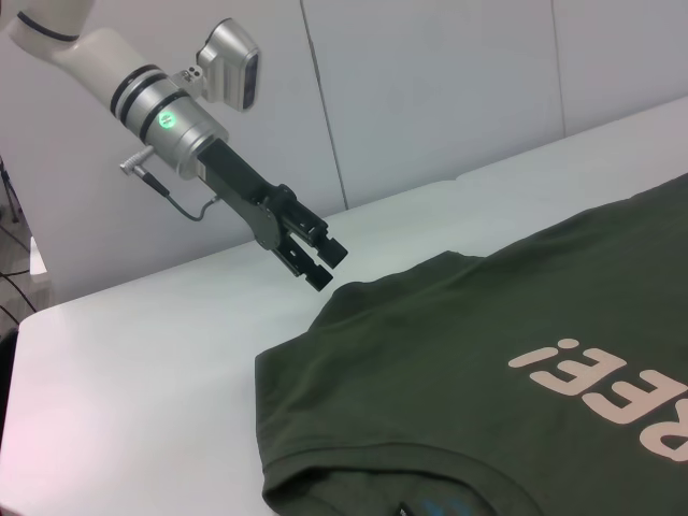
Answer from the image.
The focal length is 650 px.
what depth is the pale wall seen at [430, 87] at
around 93.8 cm
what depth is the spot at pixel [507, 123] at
around 99.7 cm
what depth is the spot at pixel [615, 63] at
around 104.1 cm
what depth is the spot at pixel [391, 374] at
around 45.1 cm
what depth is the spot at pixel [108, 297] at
around 76.5 cm
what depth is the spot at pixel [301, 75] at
around 87.0 cm
